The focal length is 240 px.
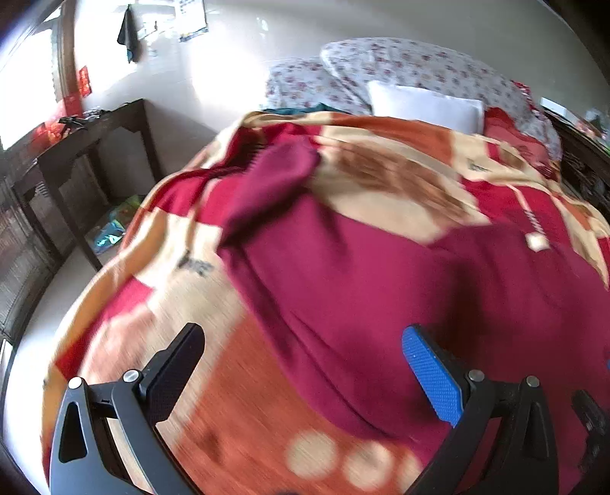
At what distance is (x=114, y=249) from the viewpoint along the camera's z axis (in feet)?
4.058

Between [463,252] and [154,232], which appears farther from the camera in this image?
[154,232]

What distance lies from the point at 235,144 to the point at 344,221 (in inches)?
11.43

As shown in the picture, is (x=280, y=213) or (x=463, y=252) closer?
(x=463, y=252)

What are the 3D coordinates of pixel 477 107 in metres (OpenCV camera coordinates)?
(0.583, -0.499, 0.500)

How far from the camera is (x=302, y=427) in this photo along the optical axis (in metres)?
0.130

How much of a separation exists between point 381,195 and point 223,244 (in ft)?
0.538

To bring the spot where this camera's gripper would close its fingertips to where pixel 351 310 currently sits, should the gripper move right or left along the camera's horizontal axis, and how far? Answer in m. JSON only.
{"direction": "right", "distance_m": 0.031}

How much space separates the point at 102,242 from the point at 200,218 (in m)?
1.674

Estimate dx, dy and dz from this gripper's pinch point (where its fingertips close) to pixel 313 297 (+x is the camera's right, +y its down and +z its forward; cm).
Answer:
(0.7, -0.6, 3.1)

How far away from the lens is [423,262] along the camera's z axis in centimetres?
14.0

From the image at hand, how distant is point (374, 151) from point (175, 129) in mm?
1455

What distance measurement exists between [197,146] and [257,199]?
4.593ft

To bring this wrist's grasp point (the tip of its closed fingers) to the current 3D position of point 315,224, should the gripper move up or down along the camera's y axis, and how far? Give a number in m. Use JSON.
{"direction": "up", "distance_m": 0.061}

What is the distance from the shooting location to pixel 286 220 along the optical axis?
0.675 ft

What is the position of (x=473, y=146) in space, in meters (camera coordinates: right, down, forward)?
(0.337, -0.218, 0.335)

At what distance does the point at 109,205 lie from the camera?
59.85 inches

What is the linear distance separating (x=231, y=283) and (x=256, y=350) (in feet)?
0.218

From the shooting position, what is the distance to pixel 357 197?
0.227 m

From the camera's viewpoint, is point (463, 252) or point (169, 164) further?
point (169, 164)

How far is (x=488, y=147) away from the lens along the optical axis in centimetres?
32.3

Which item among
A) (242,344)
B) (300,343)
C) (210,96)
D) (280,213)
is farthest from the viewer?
(210,96)

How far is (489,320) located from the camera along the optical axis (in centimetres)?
13.8

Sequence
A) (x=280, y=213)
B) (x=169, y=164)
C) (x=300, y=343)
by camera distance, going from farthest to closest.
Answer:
1. (x=169, y=164)
2. (x=280, y=213)
3. (x=300, y=343)

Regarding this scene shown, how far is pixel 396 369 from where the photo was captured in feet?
0.381

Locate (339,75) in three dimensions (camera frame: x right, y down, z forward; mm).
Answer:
(127, -631, 628)

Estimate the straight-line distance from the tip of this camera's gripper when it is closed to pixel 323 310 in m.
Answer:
0.026
